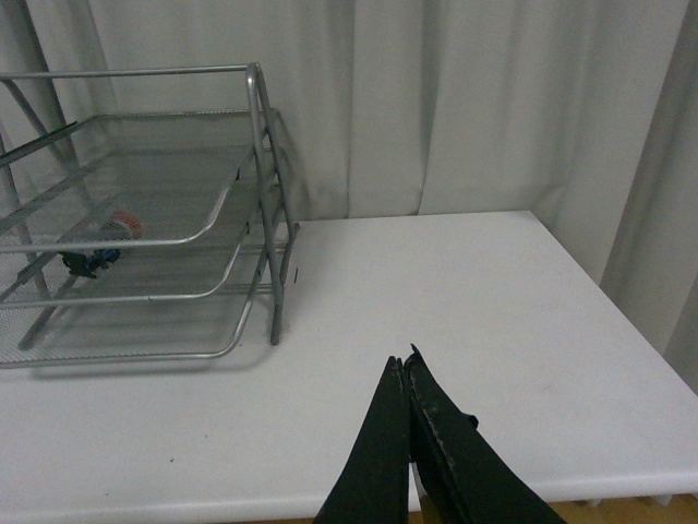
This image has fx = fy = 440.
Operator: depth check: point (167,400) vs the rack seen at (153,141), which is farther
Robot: The rack seen at (153,141) sits farther back.
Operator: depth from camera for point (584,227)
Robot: 660 millimetres or so.
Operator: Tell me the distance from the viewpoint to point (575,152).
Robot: Depth: 642 millimetres.
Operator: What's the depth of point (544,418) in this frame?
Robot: 382 millimetres, roughly.
